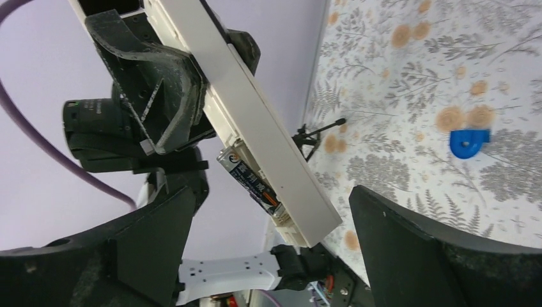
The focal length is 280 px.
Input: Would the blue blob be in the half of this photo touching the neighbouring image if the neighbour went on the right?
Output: Yes.
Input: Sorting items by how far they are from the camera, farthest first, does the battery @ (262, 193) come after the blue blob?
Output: Yes.
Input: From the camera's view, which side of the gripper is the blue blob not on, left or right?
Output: Left.
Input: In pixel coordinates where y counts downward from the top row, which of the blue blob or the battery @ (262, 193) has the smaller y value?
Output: The blue blob.
